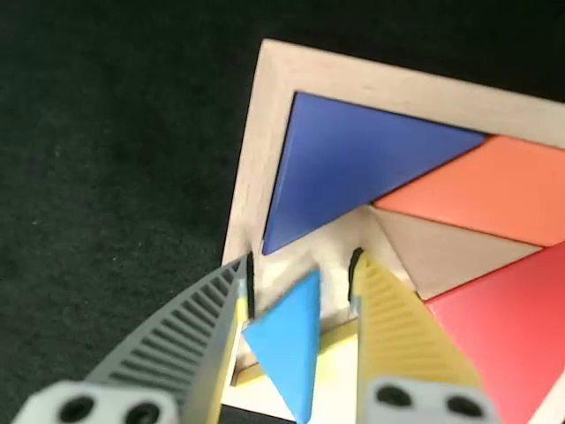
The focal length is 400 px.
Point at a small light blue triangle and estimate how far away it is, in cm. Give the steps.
Location: (291, 345)
Endpoints: (249, 347), (318, 347)
Apparent span = 318 - 249 = 69 px
Actual span ~ 2.2 cm
Depth = focal length * actual span / apparent span = 400 * 2.2 / 69 = 12.8 cm
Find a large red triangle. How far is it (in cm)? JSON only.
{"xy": [512, 328], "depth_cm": 12.2}
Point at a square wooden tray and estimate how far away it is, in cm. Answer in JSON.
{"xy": [260, 124], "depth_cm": 10.8}
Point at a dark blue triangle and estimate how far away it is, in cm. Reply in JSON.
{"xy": [353, 162], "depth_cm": 10.9}
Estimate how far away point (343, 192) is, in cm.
11.3
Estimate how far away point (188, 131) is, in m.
0.117
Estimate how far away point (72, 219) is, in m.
0.132
